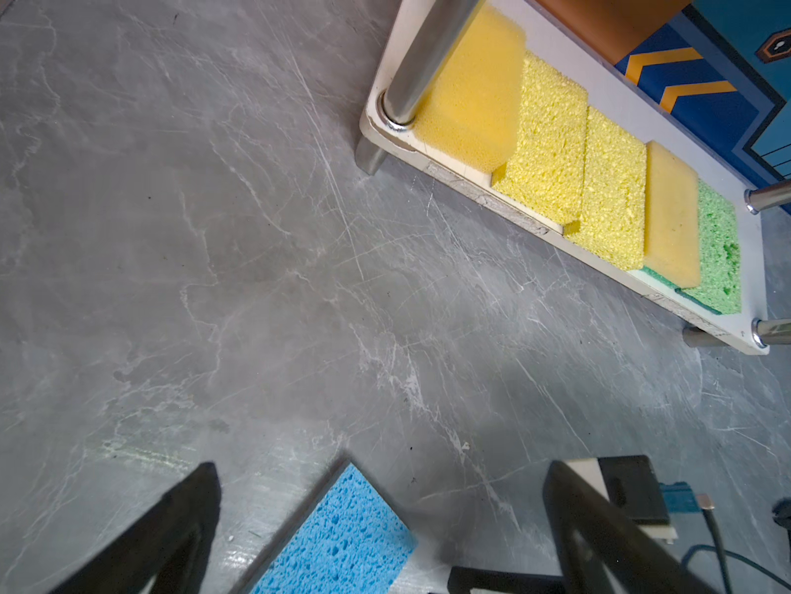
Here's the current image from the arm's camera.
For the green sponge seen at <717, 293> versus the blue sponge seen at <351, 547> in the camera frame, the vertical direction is up.
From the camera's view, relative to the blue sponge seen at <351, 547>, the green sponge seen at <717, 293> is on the right.
